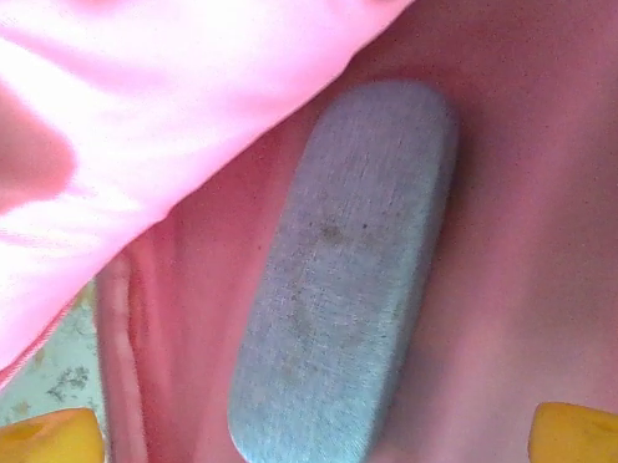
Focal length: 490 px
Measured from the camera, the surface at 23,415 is 39.9 cm away.
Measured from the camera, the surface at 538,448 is 9.1 cm away.
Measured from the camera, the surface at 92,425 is 9.1 cm away.
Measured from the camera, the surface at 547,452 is 8.7 cm away.
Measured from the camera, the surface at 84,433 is 8.7 cm away.
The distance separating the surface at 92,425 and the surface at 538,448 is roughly 8.5 cm.
